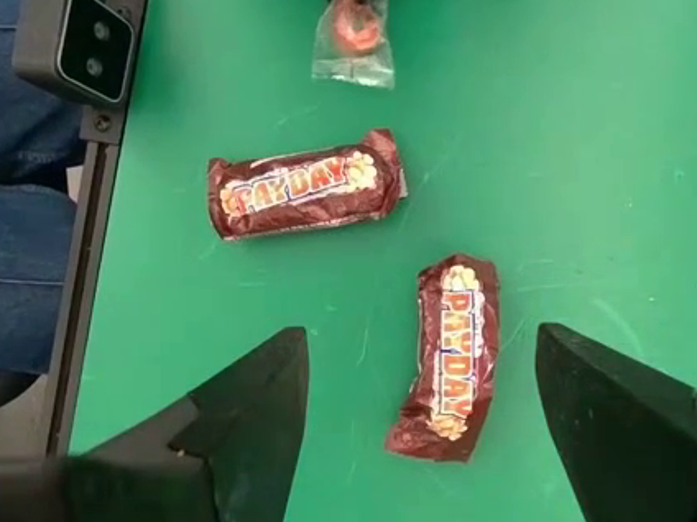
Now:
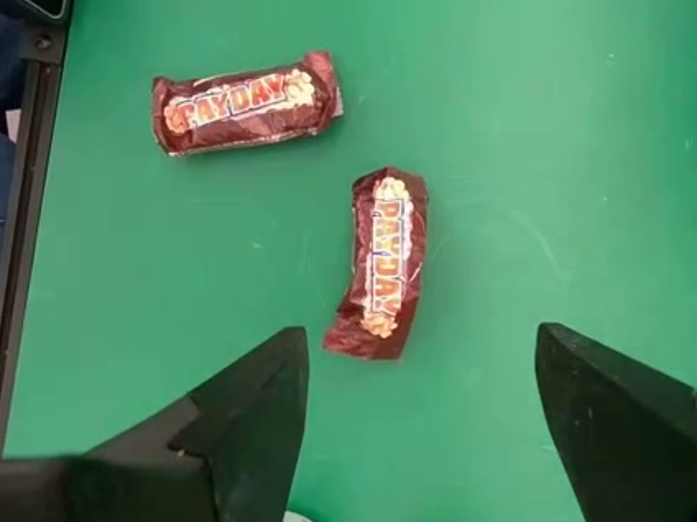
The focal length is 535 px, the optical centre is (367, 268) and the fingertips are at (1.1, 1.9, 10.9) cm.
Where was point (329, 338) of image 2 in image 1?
[392, 439]
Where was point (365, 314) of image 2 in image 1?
[433, 416]
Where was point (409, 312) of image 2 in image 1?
[481, 413]
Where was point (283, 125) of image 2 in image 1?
[344, 210]
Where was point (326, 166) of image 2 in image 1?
[389, 252]
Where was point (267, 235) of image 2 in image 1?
[325, 325]
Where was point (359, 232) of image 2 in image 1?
[425, 326]
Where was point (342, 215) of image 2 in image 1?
[407, 307]
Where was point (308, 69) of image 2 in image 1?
[370, 150]
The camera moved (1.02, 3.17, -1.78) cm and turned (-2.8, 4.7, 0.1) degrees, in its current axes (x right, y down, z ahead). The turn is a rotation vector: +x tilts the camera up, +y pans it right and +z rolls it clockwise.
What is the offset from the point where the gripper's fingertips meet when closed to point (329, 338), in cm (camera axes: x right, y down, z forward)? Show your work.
Same point in image 1: (392, 439)
Lens distortion: small
Corrected for the turn = (392, 439) rotated by (2.8, -4.7, -0.1) degrees = (348, 411)
Disparity in y = 411 - 338 = 73 px
Pixels from centre = 411 - 268 = 143 px
Depth = (focal length * move down - pixels from centre * move ahead) / disparity = (535 * 3.17 - 143 * (-1.78)) / 73 = (1695.95 - (-254.54)) / 73 = 1950.49 / 73 = 26.7 cm
Right of the camera = (x - centre x) * depth / focal length = (329 - 367) * 26.7 / 535 = -1.9 cm
Down from the camera = (y - centre y) * depth / focal length = (338 - 268) * 26.7 / 535 = 3.5 cm
Offset = (right, down, depth) - fingertips = (-1.9, 3.5, 26.7) - (1.1, 1.9, 10.9) = (-3.0, 1.6, 15.8) cm
Between the fingers? no
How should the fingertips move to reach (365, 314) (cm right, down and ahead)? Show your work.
Same point in image 1: (433, 416)
Lens distortion: small
Corrected for the turn = (433, 416) rotated by (2.8, -4.7, -0.1) degrees = (388, 387)
Disparity in y = 387 - 314 = 73 px
Pixels from centre = 387 - 268 = 119 px
Depth = (focal length * move down - pixels from centre * move ahead) / disparity = (535 * 3.17 - 119 * (-1.78)) / 73 = (1695.95 - (-211.82)) / 73 = 1907.77 / 73 = 26.1 cm
Right of the camera = (x - centre x) * depth / focal length = (365 - 367) * 26.1 / 535 = -0.1 cm
Down from the camera = (y - centre y) * depth / focal length = (314 - 268) * 26.1 / 535 = 2.2 cm
Offset = (right, down, depth) - fingertips = (-0.1, 2.2, 26.1) - (1.1, 1.9, 10.9) = (-1.2, 0.3, 15.2) cm
Between the fingers? no
